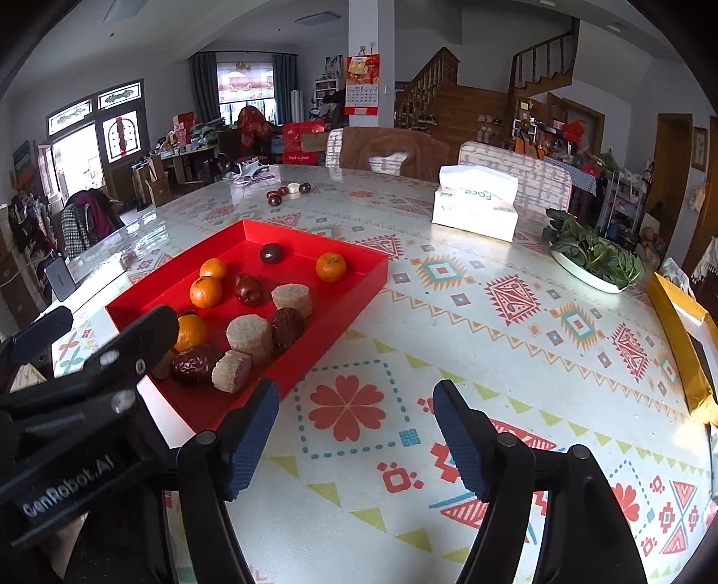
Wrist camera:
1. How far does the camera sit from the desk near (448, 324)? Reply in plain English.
The depth of the desk near (448, 324) is 9.8 inches.
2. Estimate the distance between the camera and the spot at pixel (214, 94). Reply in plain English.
From the lens, the spot at pixel (214, 94) is about 144.8 inches away.
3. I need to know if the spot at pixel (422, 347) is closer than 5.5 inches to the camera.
no
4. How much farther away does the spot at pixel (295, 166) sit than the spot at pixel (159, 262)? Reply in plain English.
The additional distance from the camera to the spot at pixel (295, 166), beyond the spot at pixel (159, 262), is 18.8 inches.
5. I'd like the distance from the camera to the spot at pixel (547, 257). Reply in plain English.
The camera sees the spot at pixel (547, 257) at a depth of 14.2 inches.
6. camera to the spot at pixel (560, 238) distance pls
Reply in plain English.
The spot at pixel (560, 238) appears at a camera distance of 13.5 inches.
